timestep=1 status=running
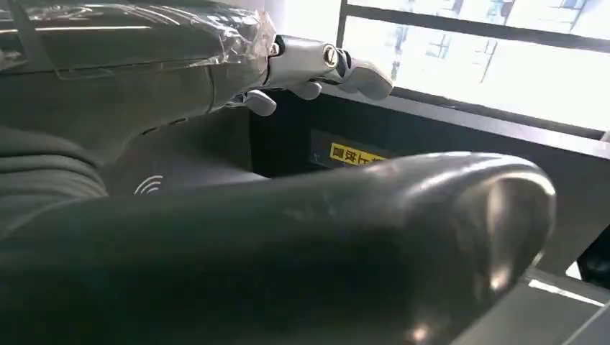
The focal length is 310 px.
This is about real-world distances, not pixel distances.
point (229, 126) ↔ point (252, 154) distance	67 mm
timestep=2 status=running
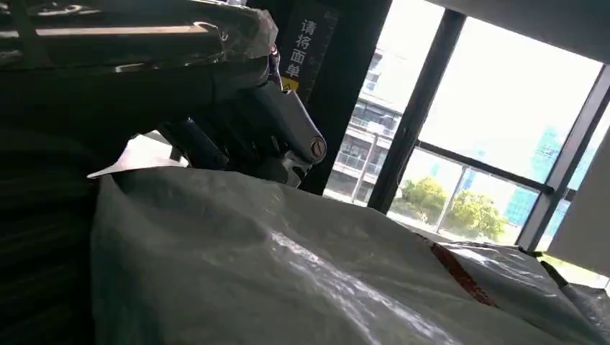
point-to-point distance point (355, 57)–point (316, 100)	61 mm
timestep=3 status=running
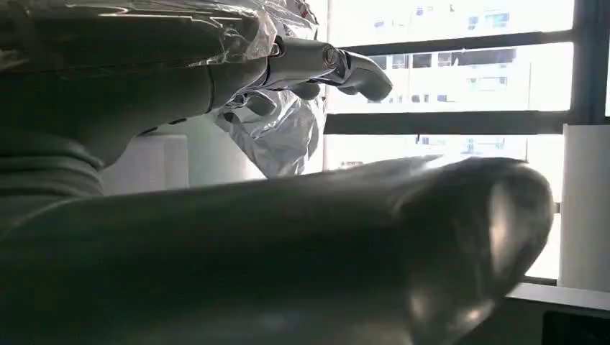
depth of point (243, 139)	298 mm
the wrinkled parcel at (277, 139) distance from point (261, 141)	15 mm
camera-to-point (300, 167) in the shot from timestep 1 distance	429 mm
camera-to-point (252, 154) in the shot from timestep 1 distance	456 mm
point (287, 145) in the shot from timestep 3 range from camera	310 mm
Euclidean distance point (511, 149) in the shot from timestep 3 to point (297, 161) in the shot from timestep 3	2308 mm
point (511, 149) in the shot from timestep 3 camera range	2132 mm
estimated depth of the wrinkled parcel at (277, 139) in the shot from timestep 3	303 mm
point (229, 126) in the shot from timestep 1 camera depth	401 mm
